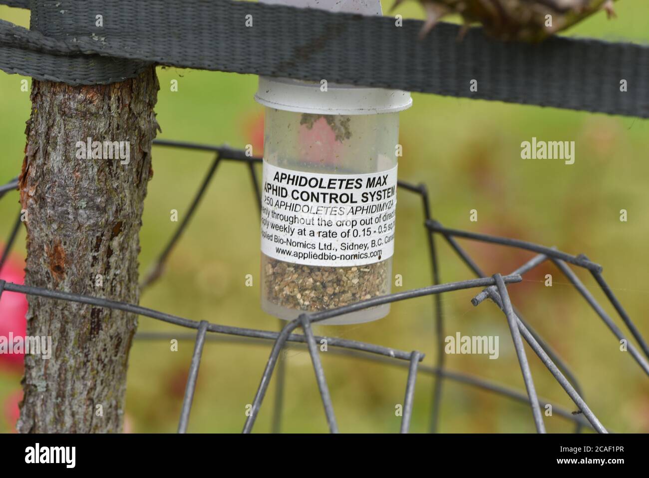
**Does the clear plastic vial measure wider than 2 cm across? Yes or no?**
yes

**Give the depth of the clear plastic vial relative to the camera. Report lengths in cm. Reply in plain English.**
The distance from the camera to the clear plastic vial is 28.3 cm.

**Along the viewing direction, how far away is the white printed label in cm? Reply in plain English.**
The white printed label sits 27.3 cm from the camera.

